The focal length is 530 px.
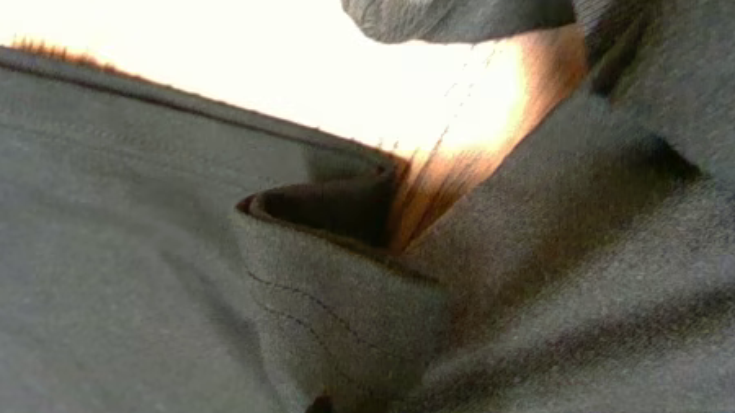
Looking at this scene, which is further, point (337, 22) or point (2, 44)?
point (2, 44)

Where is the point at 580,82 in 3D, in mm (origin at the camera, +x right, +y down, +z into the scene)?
(50, -29, 127)

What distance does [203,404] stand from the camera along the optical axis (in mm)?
185

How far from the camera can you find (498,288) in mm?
137

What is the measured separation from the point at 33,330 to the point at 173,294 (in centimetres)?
7.2

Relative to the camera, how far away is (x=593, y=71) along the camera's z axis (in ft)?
0.40

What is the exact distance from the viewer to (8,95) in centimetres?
16.7

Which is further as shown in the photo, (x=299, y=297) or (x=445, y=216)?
(x=445, y=216)

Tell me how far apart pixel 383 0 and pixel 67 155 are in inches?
4.33

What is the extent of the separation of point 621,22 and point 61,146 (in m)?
0.16

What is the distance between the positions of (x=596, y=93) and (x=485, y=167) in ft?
0.11

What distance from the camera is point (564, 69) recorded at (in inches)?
5.19

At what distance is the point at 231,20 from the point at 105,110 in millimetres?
49

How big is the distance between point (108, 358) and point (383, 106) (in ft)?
0.46

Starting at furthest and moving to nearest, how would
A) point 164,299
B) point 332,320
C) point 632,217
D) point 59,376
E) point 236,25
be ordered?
point 59,376 > point 164,299 > point 236,25 > point 632,217 > point 332,320

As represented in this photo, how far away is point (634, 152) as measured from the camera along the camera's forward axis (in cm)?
12.6

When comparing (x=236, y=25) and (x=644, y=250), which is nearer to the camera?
(x=644, y=250)

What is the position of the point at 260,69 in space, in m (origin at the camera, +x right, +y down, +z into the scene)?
(-0.030, -0.039, 0.150)

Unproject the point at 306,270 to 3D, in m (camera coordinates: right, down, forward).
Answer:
(-0.012, 0.013, 0.104)

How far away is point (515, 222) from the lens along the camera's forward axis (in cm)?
13.5

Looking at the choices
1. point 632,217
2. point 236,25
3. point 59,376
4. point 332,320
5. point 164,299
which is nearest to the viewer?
point 332,320

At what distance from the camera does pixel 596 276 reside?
0.423 feet

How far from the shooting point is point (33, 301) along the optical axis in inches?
7.59
